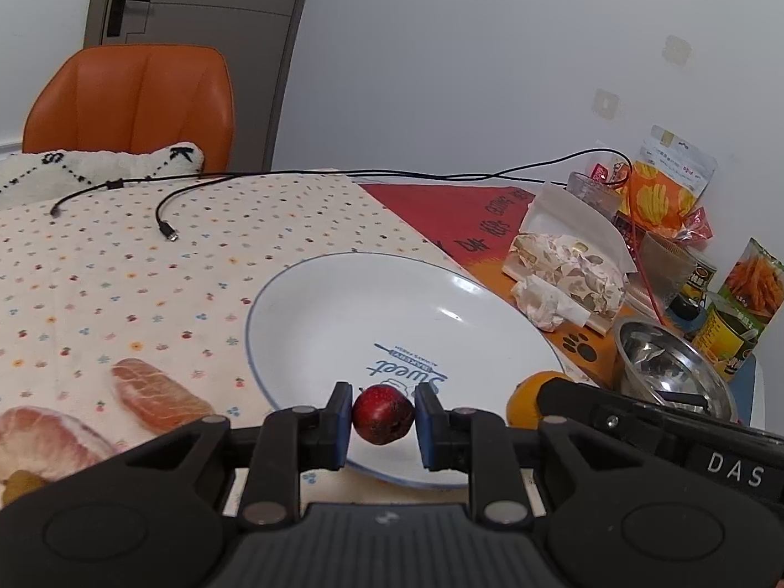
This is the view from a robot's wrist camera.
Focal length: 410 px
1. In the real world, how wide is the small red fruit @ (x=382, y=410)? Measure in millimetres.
21
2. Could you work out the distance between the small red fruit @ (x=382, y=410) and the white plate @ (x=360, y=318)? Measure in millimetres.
171
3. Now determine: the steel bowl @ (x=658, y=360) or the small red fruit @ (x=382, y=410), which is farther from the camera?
steel bowl
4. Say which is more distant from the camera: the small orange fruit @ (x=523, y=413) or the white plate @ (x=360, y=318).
white plate
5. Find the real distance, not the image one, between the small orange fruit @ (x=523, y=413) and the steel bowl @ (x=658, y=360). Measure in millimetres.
258
